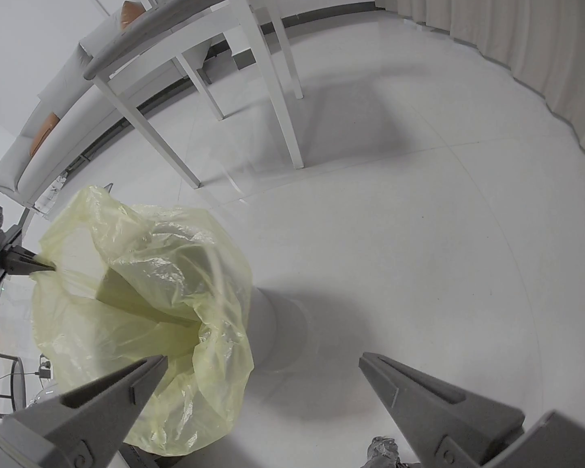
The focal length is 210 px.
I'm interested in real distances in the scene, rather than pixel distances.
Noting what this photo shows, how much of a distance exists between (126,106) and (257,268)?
48.8 centimetres

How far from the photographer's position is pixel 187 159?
28.41 inches

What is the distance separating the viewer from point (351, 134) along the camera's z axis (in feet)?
1.841

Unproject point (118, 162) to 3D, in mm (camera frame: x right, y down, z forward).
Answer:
(-1019, -456, 971)

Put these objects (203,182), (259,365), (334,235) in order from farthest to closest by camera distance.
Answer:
(203,182), (334,235), (259,365)

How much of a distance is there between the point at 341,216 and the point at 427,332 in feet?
0.906

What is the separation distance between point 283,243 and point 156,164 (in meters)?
0.744

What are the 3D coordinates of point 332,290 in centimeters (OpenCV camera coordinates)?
(7.6, 10.3, 38.5)

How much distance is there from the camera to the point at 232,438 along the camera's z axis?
0.921 feet

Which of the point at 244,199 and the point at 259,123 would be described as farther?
the point at 259,123

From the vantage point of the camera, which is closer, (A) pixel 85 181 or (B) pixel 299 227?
(B) pixel 299 227

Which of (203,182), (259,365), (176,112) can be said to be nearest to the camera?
(259,365)

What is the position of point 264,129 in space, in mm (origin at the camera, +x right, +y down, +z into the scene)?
(-85, -352, 670)

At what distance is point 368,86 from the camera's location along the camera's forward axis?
2.166ft

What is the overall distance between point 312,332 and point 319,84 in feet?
2.807

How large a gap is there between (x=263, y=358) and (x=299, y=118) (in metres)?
0.687

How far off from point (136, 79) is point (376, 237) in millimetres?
573

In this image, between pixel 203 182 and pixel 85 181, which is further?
pixel 85 181

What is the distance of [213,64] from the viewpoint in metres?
1.291

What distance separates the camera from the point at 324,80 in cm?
74.6

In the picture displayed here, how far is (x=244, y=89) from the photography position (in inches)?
34.71

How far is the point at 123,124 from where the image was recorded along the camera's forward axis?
49.06 inches

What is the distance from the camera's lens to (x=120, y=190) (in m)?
0.798
